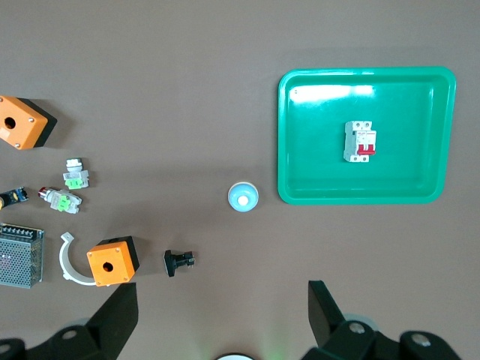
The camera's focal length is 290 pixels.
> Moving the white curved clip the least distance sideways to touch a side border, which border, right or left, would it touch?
Left
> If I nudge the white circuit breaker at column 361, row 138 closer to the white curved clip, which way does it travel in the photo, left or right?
Left
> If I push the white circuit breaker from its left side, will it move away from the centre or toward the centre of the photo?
Away from the centre
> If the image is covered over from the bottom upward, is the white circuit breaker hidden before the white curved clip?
No
